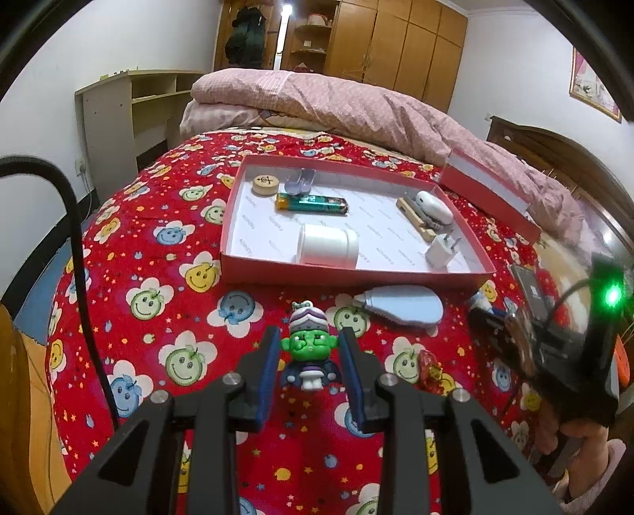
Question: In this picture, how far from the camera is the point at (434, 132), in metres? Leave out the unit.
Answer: 0.668

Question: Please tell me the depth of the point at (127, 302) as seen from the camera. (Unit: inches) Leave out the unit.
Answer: 5.9

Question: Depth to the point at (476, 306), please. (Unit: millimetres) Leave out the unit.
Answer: 190

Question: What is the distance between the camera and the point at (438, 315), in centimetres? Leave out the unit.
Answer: 18.4

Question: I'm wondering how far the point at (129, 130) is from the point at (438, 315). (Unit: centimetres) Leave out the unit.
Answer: 137.8

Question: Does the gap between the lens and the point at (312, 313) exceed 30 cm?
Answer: nope

